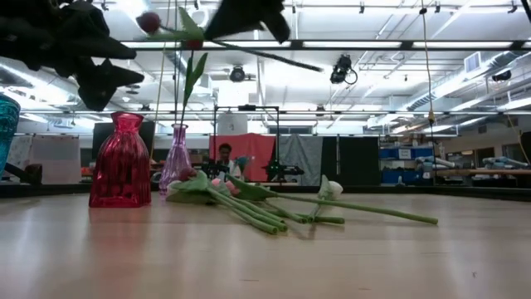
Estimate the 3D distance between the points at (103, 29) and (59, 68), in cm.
9.7
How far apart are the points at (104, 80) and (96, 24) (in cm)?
9.3
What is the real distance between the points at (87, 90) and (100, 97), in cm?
3.6
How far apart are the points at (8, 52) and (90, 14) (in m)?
0.111
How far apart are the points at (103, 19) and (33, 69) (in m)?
0.117
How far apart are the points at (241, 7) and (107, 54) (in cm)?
17.7
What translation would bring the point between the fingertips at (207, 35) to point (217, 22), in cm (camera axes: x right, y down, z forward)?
1.6, -1.0, -1.7
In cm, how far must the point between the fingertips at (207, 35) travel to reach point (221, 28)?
2.7
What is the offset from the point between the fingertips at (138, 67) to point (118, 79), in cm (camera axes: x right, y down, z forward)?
-3.4, 1.3, 1.3
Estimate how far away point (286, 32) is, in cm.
40.2
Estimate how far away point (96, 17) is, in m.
0.393
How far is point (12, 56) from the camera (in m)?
0.356
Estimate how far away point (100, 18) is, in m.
0.400
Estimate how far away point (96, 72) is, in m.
0.388
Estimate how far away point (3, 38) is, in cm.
33.8
